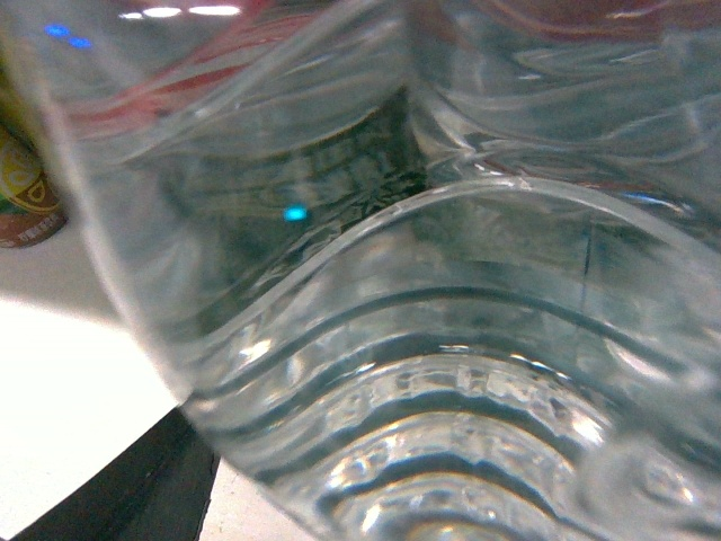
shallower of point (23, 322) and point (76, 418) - point (76, 418)
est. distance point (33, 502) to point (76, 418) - 3.8 cm
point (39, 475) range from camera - 20.4 cm
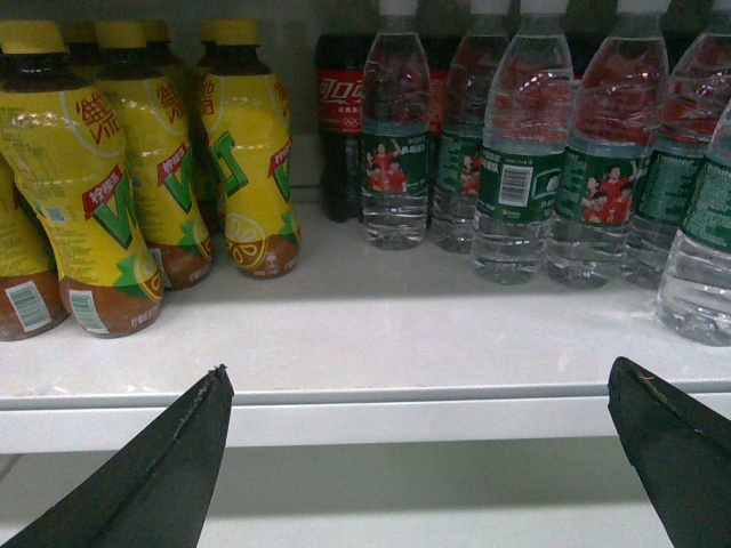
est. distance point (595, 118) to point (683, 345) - 17.6 cm
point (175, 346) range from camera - 32.7 cm
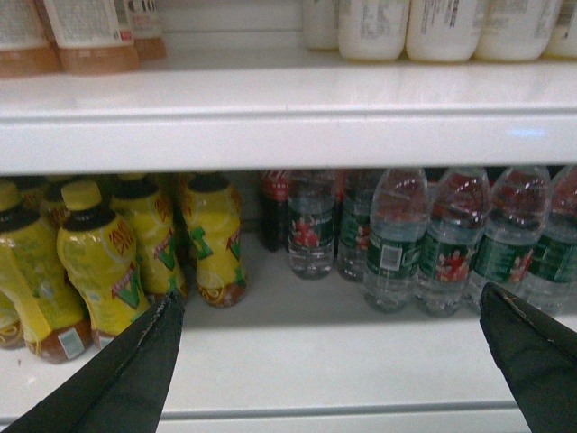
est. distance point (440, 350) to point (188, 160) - 35.9 cm
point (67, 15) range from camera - 29.7 cm
